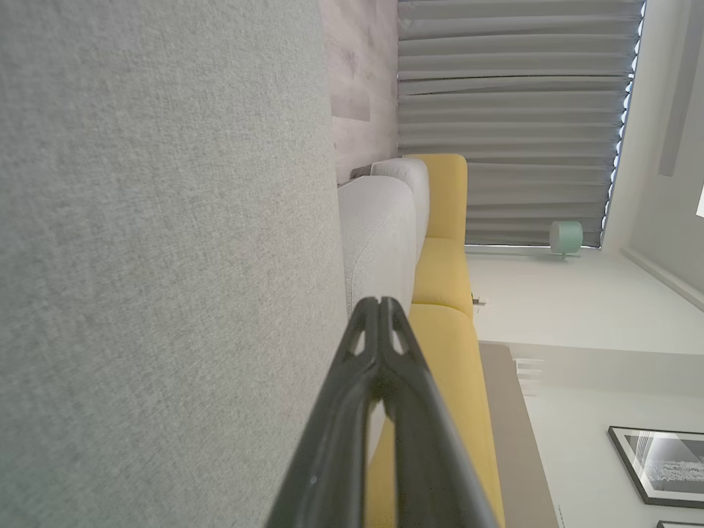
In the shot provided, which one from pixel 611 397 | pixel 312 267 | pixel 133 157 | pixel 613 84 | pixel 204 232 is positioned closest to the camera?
pixel 133 157

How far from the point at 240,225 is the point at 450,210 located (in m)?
2.841

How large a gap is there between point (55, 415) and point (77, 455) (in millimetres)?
17

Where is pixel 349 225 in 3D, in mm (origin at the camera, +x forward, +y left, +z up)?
(783, 5, 83)

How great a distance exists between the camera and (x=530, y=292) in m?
2.565

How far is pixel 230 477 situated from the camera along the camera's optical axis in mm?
189

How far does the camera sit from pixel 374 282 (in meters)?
0.725

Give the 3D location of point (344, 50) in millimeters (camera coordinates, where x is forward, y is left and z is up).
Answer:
(1655, 33, 971)

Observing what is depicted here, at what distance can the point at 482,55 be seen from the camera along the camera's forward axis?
10.303 ft

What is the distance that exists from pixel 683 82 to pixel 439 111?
1.976 m

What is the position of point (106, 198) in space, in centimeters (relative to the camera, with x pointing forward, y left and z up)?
(12.5, 8.2, 2.2)

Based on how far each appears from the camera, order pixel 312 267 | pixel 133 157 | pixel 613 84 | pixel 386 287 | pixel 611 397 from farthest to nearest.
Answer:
pixel 613 84, pixel 611 397, pixel 386 287, pixel 312 267, pixel 133 157

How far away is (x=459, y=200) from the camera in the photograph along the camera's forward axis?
9.465ft

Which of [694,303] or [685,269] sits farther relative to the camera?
[685,269]

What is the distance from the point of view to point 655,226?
9.687 feet

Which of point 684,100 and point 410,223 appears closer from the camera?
point 410,223

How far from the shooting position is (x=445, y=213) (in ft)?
9.423

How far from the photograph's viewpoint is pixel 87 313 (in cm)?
11.8

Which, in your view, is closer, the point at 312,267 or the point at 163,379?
the point at 163,379

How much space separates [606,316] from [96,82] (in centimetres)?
270.3

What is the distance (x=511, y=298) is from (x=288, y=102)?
254.5 cm

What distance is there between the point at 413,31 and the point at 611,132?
2012mm

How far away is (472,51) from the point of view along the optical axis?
10.339ft
